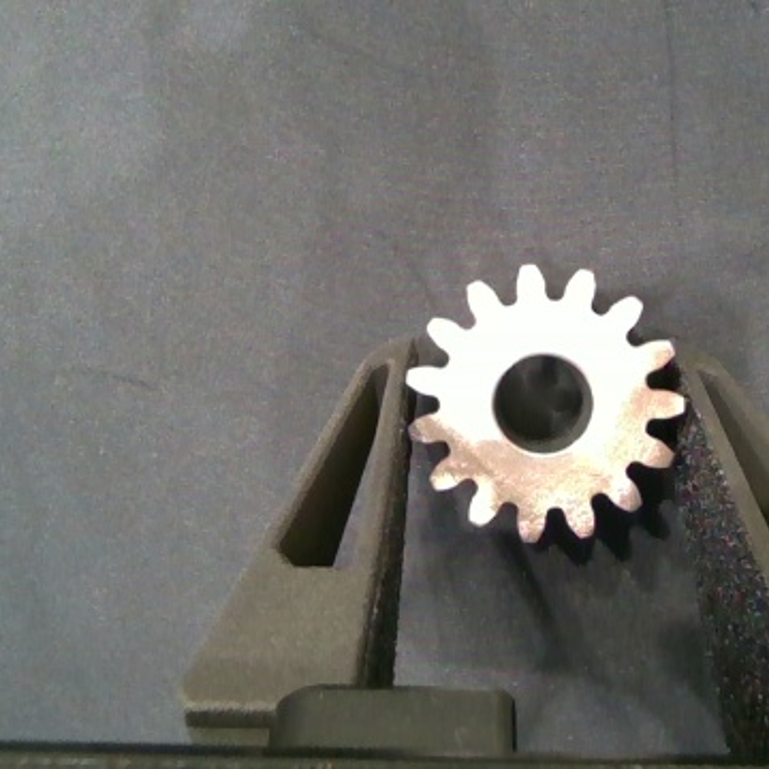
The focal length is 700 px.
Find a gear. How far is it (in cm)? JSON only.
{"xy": [543, 391], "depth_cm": 12.5}
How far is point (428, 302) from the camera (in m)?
0.13
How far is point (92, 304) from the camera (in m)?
0.14
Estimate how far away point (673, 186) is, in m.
0.13
